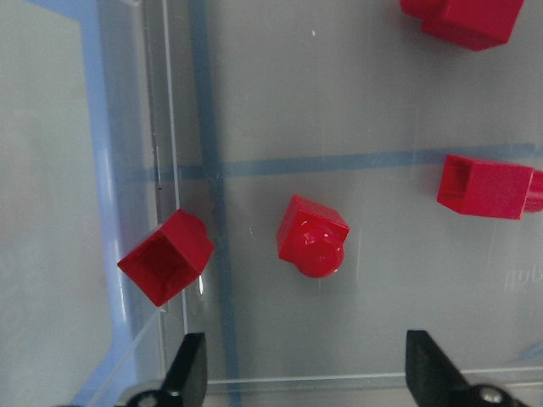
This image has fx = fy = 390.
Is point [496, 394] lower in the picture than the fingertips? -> Yes.
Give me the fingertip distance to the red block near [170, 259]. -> Distance is 85 millimeters.
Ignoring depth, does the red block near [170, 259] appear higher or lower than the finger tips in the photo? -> The red block near [170, 259] is higher in the photo.
